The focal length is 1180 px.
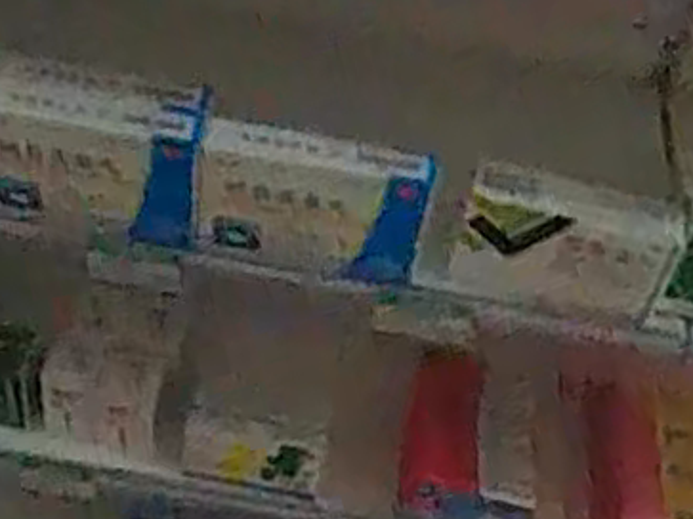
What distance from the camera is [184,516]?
952mm

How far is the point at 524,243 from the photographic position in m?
0.690

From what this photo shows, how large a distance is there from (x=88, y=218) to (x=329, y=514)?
1.104ft

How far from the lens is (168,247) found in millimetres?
714

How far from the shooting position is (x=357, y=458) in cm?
89.1

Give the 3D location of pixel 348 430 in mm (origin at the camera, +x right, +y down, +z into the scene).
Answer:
(1, 127, 883)

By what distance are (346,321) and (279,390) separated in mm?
77

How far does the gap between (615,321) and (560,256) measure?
0.062 metres

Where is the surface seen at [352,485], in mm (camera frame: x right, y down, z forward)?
(4, 171, 899)

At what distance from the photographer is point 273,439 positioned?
894mm

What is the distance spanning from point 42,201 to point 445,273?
245 millimetres

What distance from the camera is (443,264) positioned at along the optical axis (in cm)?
70.9

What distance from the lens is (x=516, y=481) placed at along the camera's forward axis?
0.884 meters

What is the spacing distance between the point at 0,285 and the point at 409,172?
0.403 m

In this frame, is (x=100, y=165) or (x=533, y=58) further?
(x=533, y=58)

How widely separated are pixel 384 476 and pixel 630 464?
178 millimetres

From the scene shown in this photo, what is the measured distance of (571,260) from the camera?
69.3 cm

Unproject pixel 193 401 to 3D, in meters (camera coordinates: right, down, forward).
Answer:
(-0.118, 0.110, 0.911)

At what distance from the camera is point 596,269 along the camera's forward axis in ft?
2.262

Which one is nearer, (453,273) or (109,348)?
(453,273)
